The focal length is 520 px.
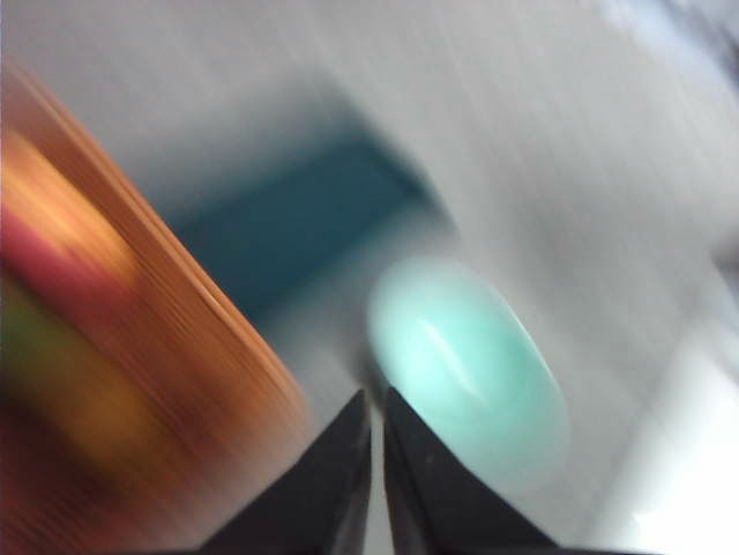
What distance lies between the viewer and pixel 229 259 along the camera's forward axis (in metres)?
0.438

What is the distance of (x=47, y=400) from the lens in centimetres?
31.4

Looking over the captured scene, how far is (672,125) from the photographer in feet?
2.509

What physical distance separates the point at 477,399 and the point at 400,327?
0.281 feet

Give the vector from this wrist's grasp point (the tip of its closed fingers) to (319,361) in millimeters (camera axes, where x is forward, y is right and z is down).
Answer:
(286, -47, 35)

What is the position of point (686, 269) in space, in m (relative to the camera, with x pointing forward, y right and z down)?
(0.586, 0.342, -0.009)

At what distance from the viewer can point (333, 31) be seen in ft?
2.205

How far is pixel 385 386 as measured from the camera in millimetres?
411

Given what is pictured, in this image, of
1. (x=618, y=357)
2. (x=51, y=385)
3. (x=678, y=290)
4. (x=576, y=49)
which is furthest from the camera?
(x=576, y=49)

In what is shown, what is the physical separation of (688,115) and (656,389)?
0.517m

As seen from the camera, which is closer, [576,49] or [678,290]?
[678,290]

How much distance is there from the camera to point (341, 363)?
0.413m

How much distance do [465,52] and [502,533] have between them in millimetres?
752

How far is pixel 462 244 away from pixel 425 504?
0.458 meters

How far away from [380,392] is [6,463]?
0.794 ft

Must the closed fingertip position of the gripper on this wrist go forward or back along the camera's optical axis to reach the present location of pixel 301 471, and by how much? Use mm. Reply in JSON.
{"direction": "back", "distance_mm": 38}

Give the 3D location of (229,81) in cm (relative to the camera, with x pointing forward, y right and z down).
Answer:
(57.0, -16.1, -21.3)

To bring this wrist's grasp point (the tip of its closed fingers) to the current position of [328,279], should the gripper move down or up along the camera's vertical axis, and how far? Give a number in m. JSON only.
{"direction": "up", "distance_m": 0.029}

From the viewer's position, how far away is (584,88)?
758mm

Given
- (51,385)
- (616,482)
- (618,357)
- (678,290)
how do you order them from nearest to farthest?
(51,385) → (616,482) → (618,357) → (678,290)

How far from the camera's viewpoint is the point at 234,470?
11.50 inches

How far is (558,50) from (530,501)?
2.215 ft

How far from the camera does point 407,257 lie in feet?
1.616

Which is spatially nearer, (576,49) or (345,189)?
(345,189)

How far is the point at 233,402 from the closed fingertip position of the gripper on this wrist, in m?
0.253

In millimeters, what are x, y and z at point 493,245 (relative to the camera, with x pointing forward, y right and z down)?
(532, 117, -33)

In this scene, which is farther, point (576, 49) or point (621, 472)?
point (576, 49)
